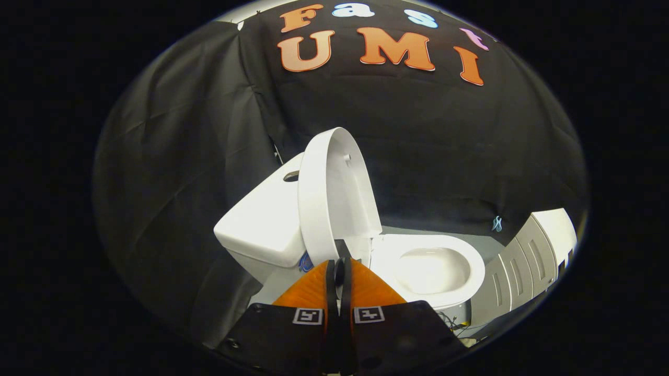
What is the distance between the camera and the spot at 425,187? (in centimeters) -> 96.3
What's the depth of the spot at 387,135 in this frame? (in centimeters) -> 82.8
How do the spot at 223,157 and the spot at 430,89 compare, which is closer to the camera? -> spot at 430,89
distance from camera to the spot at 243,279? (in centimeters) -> 77.3
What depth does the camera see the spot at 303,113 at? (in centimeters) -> 86.0
